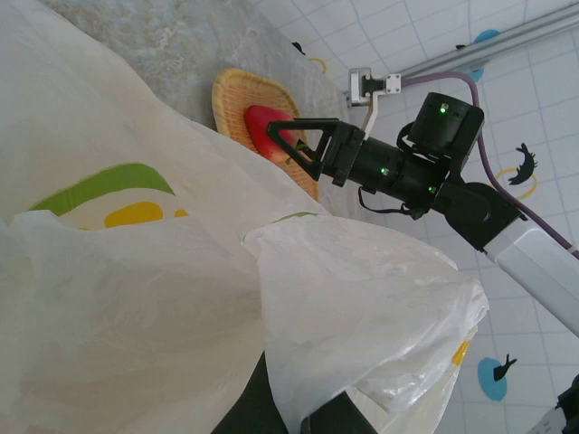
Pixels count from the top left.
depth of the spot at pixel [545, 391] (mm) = 661
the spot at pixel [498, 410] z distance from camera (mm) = 695
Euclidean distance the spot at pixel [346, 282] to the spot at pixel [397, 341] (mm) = 28
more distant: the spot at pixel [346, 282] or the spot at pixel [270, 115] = spot at pixel [270, 115]
